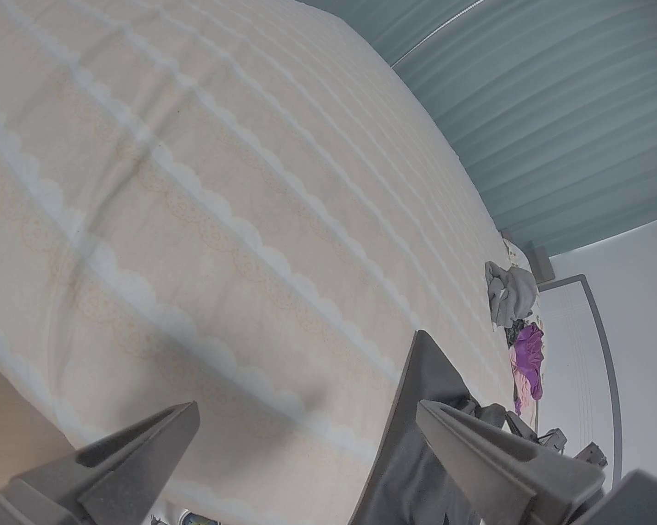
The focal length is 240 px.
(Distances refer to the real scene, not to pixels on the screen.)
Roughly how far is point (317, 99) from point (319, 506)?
17.34 inches

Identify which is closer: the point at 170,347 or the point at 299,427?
the point at 170,347

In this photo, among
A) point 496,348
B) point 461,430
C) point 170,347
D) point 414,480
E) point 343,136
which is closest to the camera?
point 461,430

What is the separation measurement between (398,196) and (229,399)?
334 mm

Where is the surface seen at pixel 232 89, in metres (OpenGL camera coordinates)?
(-0.091, 0.175, -0.201)

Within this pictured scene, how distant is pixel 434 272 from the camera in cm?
34.8

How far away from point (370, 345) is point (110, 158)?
0.800ft

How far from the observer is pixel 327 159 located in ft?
0.85

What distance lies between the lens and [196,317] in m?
0.12

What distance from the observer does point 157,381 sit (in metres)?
0.09

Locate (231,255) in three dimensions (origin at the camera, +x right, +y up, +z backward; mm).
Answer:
(-62, 5, -147)

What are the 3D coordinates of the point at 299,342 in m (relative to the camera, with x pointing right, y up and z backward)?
(-0.019, -0.055, -0.158)

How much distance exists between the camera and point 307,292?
177 mm

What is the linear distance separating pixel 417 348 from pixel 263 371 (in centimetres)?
17.6

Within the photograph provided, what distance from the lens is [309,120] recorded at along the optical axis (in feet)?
0.87

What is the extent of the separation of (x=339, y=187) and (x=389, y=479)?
28.4 centimetres

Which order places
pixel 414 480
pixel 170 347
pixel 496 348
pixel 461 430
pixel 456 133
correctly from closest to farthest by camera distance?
pixel 461 430, pixel 170 347, pixel 414 480, pixel 496 348, pixel 456 133

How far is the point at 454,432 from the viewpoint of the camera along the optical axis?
0.204 feet

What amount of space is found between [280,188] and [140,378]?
0.557 feet

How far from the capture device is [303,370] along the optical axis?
5.95 inches

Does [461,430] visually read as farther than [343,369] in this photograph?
No

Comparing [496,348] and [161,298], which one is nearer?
[161,298]

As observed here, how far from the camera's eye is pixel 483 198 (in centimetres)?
149.9
